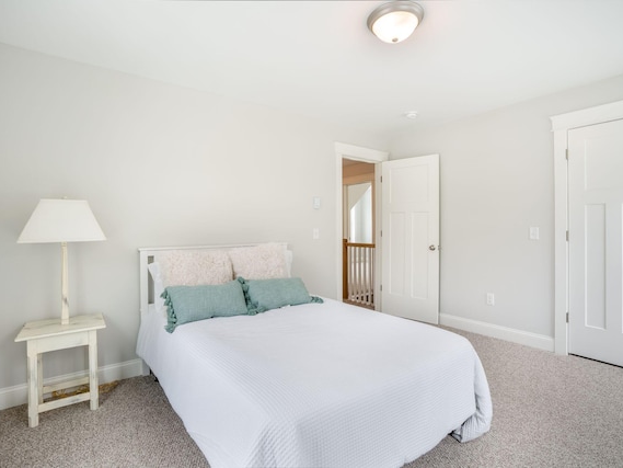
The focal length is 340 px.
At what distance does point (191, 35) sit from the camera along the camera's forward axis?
6.96 ft

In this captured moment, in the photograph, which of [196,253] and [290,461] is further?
[196,253]

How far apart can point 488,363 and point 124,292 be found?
3.05 meters

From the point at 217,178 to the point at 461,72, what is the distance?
7.24 feet

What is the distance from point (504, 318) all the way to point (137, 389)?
3426 mm

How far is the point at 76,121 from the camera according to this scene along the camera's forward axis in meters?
2.41

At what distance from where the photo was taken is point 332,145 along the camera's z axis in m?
3.93

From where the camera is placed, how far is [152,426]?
6.49 feet

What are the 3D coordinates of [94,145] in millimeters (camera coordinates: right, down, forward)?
(-1611, -658, 2474)

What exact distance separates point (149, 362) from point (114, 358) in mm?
463

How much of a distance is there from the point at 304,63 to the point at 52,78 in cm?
178

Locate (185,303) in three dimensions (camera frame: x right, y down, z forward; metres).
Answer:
(-0.83, 0.46, 2.22)

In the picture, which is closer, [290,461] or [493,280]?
[290,461]

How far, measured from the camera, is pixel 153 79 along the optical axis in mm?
2722

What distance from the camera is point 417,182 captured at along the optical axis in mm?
4143

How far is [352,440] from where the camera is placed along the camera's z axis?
1249 millimetres

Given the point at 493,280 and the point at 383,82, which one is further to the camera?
the point at 493,280

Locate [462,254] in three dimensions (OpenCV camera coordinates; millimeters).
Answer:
(1690, 233, 3843)

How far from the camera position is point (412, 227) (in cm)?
419

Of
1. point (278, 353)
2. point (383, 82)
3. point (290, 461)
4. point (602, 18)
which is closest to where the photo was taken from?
point (290, 461)

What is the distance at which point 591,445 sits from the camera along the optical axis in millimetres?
1848

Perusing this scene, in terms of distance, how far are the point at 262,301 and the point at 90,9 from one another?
6.74 feet

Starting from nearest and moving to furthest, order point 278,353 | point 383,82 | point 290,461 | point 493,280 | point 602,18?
point 290,461
point 278,353
point 602,18
point 383,82
point 493,280
